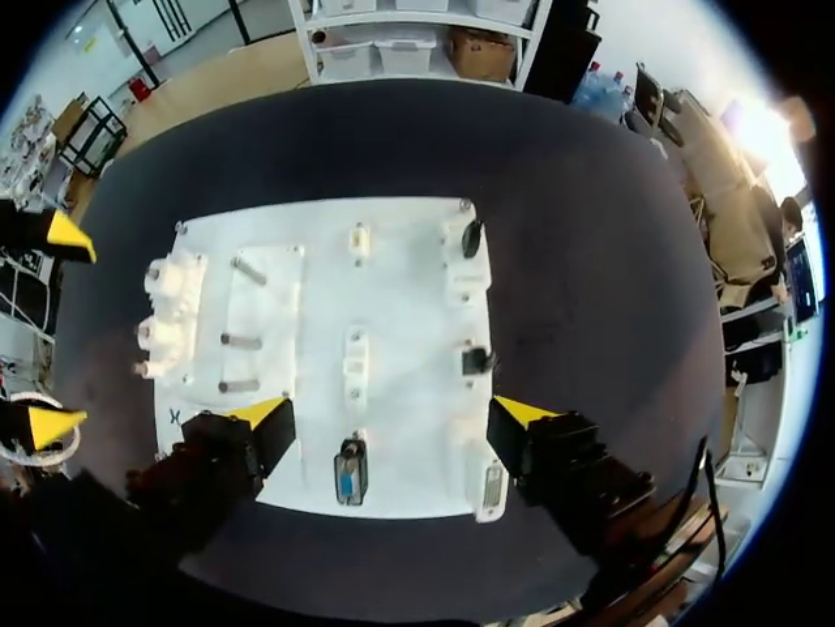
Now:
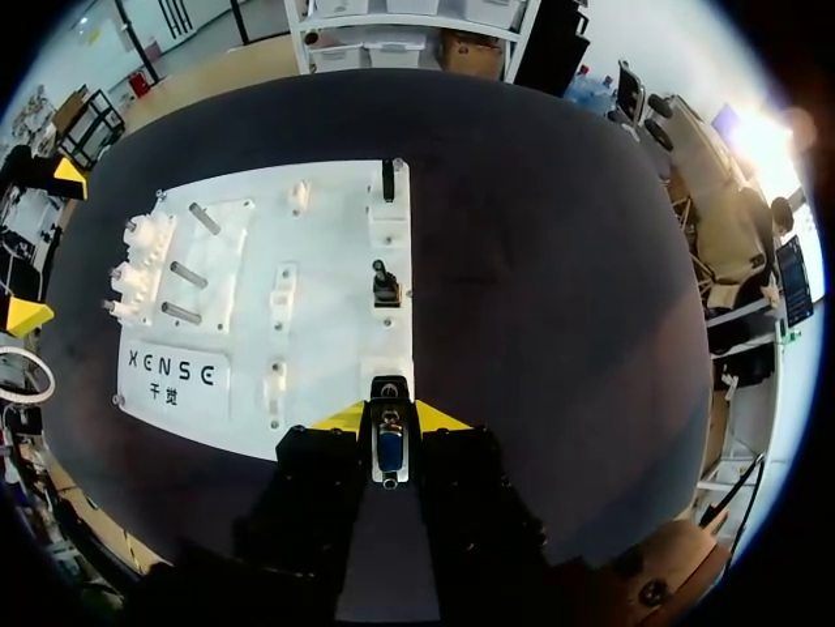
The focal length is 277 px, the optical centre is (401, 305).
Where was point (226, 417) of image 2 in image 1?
[301, 481]
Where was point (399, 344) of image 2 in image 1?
[482, 405]
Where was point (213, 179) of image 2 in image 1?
[244, 212]
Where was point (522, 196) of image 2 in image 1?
[577, 237]
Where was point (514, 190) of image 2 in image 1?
[570, 230]
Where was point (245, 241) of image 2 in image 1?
[300, 295]
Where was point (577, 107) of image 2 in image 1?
[609, 125]
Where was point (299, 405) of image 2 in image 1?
[384, 468]
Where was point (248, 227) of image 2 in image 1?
[301, 279]
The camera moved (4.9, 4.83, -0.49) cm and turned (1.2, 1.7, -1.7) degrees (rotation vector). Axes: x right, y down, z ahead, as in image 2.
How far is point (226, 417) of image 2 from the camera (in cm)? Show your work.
In image 1: (301, 481)
Lens distortion: too large to triangulate
Depth by eye ≈ 16.7 cm
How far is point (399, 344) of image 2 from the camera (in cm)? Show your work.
In image 1: (482, 405)
Lens distortion: small
Without the rotation = (482, 405) rotated by (-1.2, -1.7, 1.7) degrees = (471, 413)
Shift in x = 471 - 399 = 72 px
Pixels from centre = 471 - 401 = 70 px
Depth = (focal length * move right - pixels from centre * move ahead) / shift = (277 * 4.9 - 70 * (-0.49)) / 72 = (1357.3 - (-34.3)) / 72 = 1391.6 / 72 = 19.3 cm
